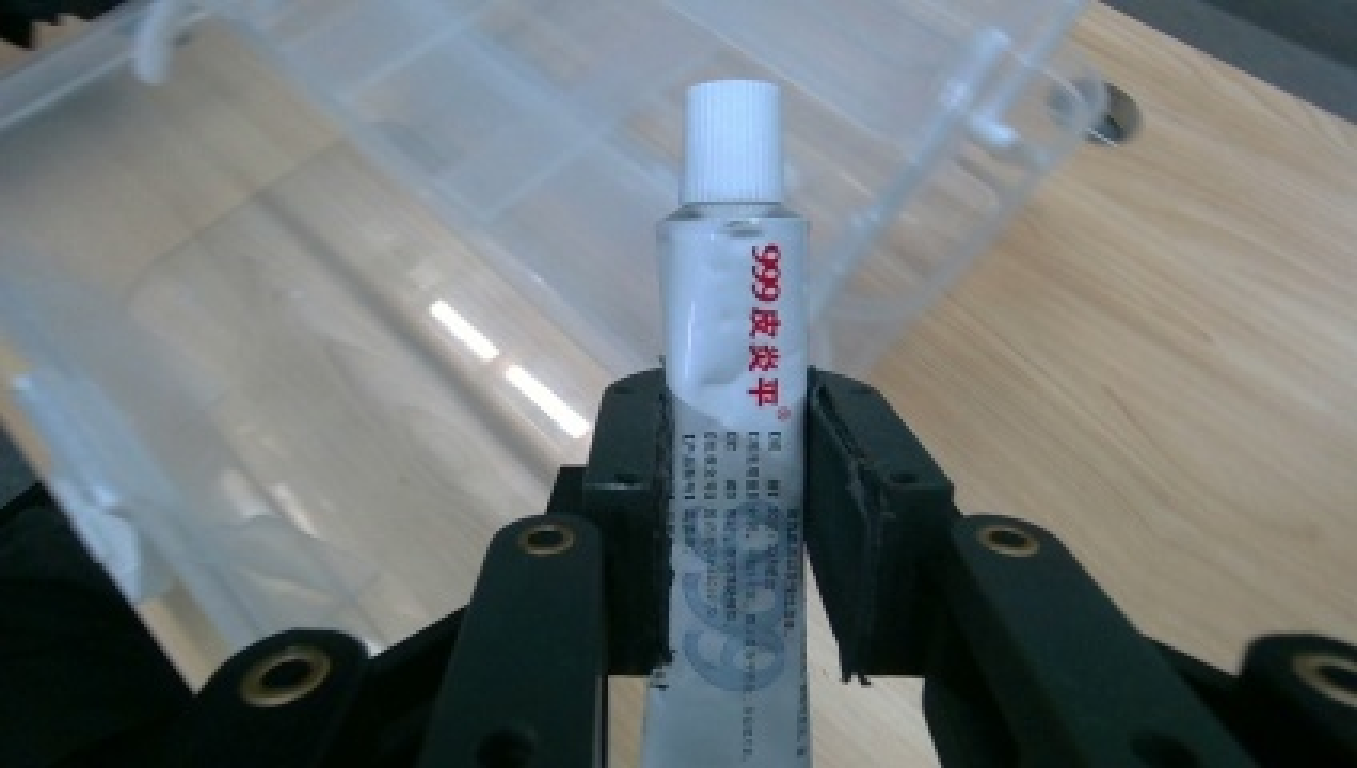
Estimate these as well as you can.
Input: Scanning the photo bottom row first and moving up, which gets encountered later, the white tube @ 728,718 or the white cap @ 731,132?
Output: the white cap
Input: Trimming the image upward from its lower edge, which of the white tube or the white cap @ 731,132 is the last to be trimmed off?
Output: the white cap
